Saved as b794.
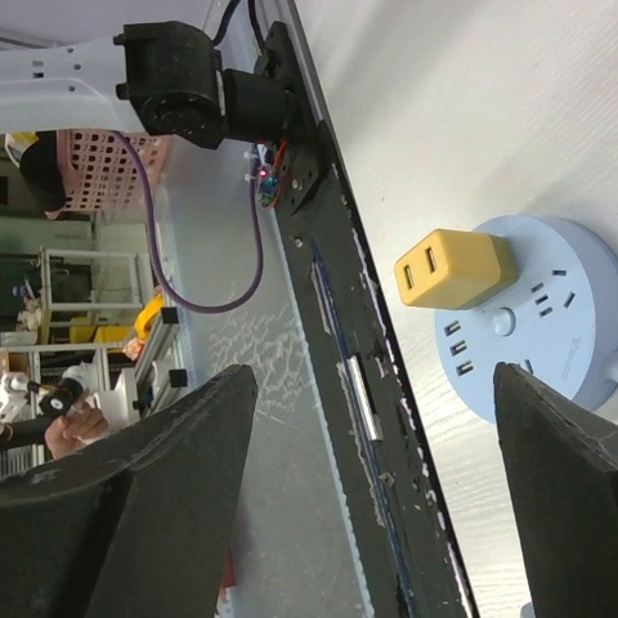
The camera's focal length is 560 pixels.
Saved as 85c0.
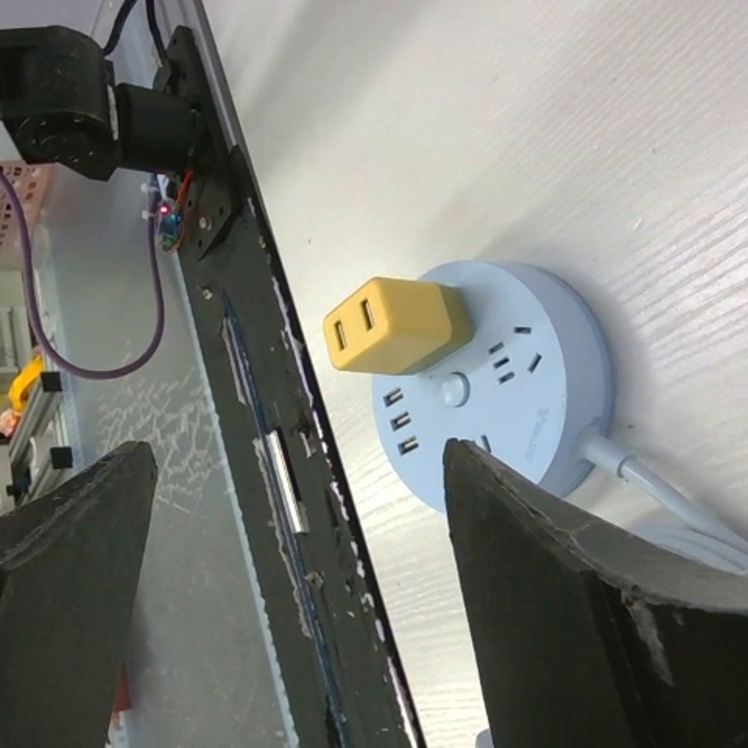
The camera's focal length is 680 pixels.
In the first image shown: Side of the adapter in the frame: right.
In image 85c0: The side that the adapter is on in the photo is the right.
